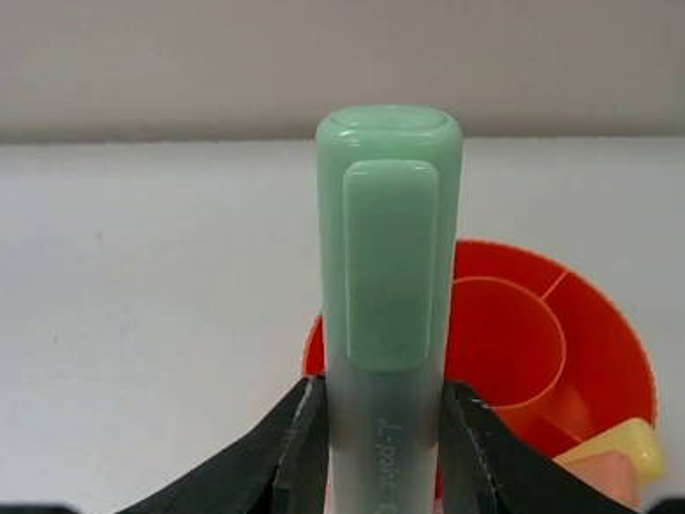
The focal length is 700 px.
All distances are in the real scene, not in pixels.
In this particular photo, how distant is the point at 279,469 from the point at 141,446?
298 mm

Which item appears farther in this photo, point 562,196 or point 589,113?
point 589,113

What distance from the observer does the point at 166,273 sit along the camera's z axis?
441 millimetres

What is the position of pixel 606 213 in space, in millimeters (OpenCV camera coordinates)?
(184, -30, 475)

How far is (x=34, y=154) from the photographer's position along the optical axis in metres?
0.513

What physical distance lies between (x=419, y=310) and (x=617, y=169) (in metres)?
0.431

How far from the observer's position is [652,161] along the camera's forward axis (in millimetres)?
512

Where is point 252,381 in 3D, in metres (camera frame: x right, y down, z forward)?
(-0.050, 0.070, 0.390)

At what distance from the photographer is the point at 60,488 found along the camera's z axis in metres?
0.351

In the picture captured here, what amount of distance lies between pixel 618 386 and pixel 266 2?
1.026 ft

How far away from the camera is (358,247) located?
11.9 cm

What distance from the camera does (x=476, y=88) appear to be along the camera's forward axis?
502mm

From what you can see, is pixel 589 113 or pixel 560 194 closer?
pixel 560 194

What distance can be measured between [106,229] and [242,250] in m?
0.092

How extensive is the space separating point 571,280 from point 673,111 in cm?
29.1

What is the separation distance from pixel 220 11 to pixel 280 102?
0.258ft

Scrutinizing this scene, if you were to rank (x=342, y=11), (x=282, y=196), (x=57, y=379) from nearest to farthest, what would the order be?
(x=57, y=379) → (x=342, y=11) → (x=282, y=196)

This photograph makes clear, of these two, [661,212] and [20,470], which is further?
[661,212]

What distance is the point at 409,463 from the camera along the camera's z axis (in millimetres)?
143

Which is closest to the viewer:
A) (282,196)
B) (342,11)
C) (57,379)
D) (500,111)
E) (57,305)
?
(57,379)

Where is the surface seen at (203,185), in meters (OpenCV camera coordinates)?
(-0.096, -0.049, 0.492)

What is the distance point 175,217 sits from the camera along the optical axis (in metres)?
0.473

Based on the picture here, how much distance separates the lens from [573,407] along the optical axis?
0.319 metres
